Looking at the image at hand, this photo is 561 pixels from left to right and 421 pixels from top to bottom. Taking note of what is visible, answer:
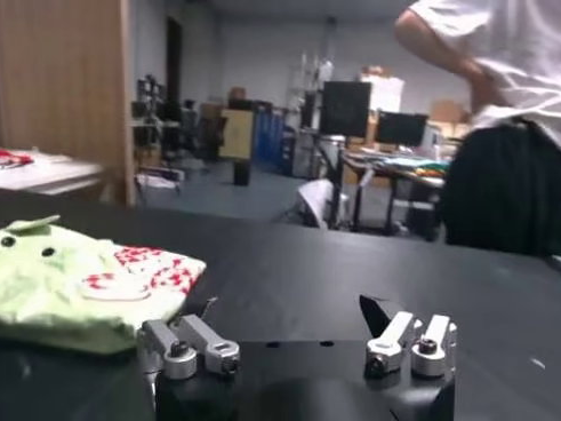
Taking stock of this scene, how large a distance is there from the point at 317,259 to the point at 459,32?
72.4 centimetres

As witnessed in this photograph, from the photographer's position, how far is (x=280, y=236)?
651mm

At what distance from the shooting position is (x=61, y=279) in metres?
0.346

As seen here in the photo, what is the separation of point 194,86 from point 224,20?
1.418 meters

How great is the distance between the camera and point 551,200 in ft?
2.910

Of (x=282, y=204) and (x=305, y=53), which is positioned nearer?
(x=282, y=204)

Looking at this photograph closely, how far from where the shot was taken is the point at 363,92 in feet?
7.212

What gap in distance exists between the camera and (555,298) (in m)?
0.501

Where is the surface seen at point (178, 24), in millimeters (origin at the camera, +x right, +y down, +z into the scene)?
(-2038, -3705, 7509)

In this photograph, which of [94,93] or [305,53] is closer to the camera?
[94,93]

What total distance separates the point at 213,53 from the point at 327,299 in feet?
26.466

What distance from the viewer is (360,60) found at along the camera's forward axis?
7664mm

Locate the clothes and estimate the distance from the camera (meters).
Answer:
[43,280], 0.339 meters

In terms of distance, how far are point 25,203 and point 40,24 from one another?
3.618 ft

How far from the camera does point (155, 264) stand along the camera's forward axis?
0.424 m

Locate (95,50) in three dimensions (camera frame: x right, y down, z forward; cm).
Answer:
(-74.2, -63.7, 149.2)

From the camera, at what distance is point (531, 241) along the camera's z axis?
2.939 ft

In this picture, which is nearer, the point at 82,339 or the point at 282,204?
the point at 82,339
